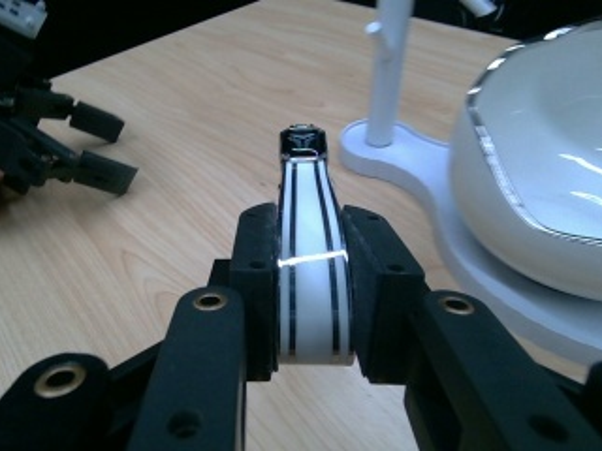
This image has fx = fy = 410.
Query: Depth-wise, how much farther is the spot at pixel (277, 168) than the point at pixel (311, 273)? Report lengths in inches.
Result: 8.8
Query: Estimate how far the point at pixel (311, 273) lies from the bowl at pixel (574, 160) in the physical scene. Report lengths in inches.
Result: 8.1
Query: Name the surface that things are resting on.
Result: A light wood-grain tabletop
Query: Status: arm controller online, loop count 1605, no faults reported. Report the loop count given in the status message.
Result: 1605
Query: Give the depth of the bowl at pixel (574, 160) relative to the camera. Report lengths in inches.
Result: 9.0
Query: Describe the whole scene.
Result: A black gripper holds a white object with dark stripes and a shiny dark end above a light wood-grain table. To the right, a white bowl with a silver rim sits by a white stand with an upright post. Black mechanical fingers reach in from the left.
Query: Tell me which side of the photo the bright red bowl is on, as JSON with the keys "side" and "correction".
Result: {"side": "right", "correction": "The bowl is white with a shiny silver rim, not bright red."}
